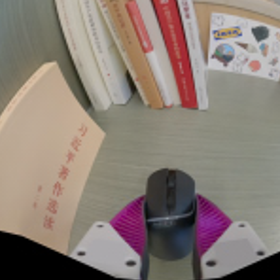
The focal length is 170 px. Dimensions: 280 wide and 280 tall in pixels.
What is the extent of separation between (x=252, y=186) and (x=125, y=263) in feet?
0.631

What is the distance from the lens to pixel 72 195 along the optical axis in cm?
20.3

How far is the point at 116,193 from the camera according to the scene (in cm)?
21.1

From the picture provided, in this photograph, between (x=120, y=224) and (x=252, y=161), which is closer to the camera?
(x=120, y=224)

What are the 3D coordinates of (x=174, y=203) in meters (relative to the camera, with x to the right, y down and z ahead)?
(0.025, 0.049, 0.119)

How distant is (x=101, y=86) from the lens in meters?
0.274

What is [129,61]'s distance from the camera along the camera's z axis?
0.735 ft

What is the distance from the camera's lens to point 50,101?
176mm

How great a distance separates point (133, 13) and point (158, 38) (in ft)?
0.162

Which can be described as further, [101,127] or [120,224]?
[101,127]

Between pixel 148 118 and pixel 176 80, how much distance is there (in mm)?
80

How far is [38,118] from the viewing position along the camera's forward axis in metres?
0.162

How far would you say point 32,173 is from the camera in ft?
0.499

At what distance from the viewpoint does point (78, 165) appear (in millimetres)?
218

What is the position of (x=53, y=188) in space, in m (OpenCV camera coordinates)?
(-0.108, 0.059, 0.176)

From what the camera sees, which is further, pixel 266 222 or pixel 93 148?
pixel 93 148

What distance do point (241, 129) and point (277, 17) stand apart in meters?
0.299
